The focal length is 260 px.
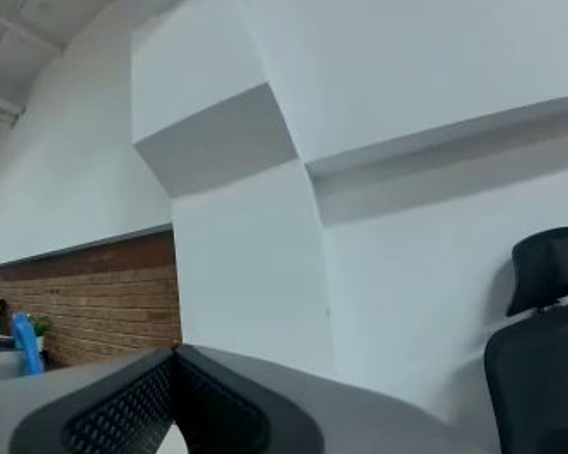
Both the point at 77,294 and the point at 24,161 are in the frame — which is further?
the point at 24,161

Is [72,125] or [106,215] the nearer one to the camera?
[106,215]

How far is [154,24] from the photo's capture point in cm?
67.0

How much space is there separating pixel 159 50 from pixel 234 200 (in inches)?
21.27

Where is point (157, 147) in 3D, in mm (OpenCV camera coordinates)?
(-332, -223, 625)

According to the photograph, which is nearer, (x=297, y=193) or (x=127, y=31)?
(x=297, y=193)

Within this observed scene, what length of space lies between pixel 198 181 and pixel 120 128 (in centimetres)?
59.4

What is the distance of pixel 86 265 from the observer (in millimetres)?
1054

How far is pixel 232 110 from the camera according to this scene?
0.57 meters

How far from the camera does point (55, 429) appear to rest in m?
0.03

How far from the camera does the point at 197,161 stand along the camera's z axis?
26.08 inches

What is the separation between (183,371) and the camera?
87 millimetres

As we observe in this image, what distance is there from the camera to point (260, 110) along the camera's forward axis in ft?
1.90

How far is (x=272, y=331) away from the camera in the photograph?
2.068 feet

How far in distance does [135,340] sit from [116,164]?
31.13 inches

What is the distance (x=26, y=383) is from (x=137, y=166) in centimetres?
100.8

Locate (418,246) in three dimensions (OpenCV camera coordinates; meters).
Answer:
(0.381, 0.054, 0.752)

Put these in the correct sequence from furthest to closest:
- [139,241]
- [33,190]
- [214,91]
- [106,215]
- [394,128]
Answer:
[33,190] > [139,241] > [106,215] > [394,128] > [214,91]

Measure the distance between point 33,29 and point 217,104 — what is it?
6.678ft

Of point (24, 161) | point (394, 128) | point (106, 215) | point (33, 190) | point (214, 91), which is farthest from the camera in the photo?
point (24, 161)

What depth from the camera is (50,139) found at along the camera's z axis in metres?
1.10

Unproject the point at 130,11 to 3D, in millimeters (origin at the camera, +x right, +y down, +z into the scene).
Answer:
(-780, -1313, 1055)

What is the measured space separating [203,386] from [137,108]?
790 millimetres
